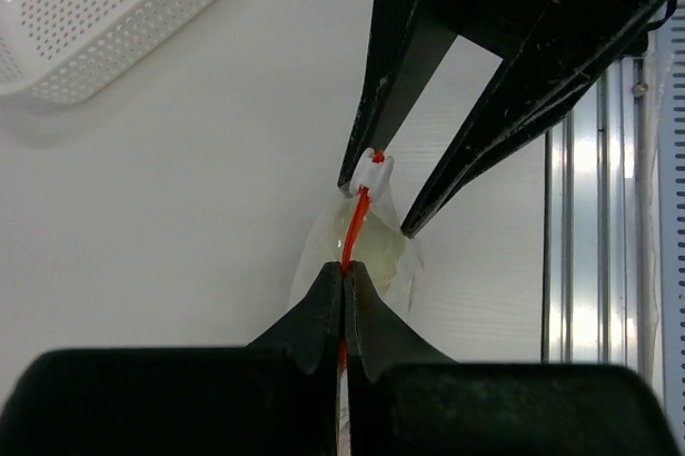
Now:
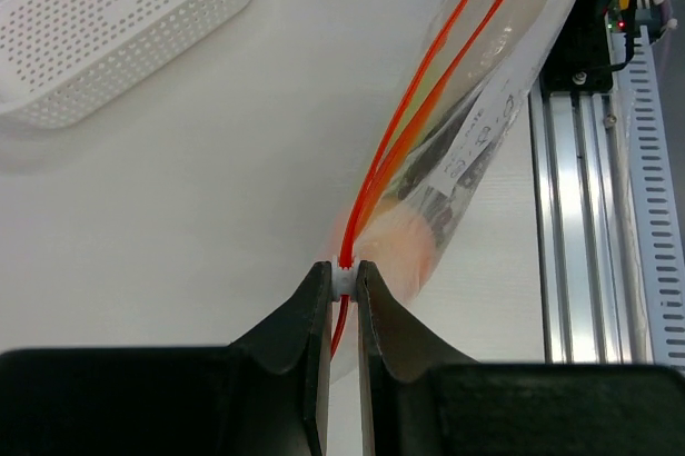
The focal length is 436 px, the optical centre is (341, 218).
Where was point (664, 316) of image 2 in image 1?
[681, 310]
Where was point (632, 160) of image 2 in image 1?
[661, 135]
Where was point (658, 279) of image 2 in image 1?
[679, 270]
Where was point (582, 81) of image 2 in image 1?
[611, 43]
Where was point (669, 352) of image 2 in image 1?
[683, 348]
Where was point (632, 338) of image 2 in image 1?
[640, 330]
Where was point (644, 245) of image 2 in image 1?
[666, 231]
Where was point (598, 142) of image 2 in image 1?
[624, 114]
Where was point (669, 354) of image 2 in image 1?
[683, 350]
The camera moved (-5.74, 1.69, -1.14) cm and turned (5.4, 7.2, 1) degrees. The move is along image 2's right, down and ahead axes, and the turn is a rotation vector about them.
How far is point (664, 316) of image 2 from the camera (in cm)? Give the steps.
In image 1: (681, 310)
Lens distortion: small
Without the rotation = (681, 310) rotated by (-5.4, -7.2, -1) degrees = (608, 339)
Parallax in x = 608 - 664 = -56 px
Pixels from centre = 608 - 341 = 267 px
Depth = (focal length × move right - pixels from centre × move ahead) / parallax = (436 × (-5.74) - 267 × (-1.14)) / (-56) = (-2502.64 - (-304.38)) / (-56) = -2198.26 / (-56) = 39.3 cm
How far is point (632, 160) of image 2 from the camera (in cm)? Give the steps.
In image 1: (661, 135)
Lens distortion: small
Without the rotation = (661, 135) rotated by (-5.4, -7.2, -1) degrees = (579, 177)
Parallax in x = 579 - 632 = -53 px
Pixels from centre = 579 - 341 = 238 px
Depth = (focal length × move right - pixels from centre × move ahead) / parallax = (436 × (-5.74) - 238 × (-1.14)) / (-53) = (-2502.64 - (-271.32)) / (-53) = -2231.32 / (-53) = 42.1 cm
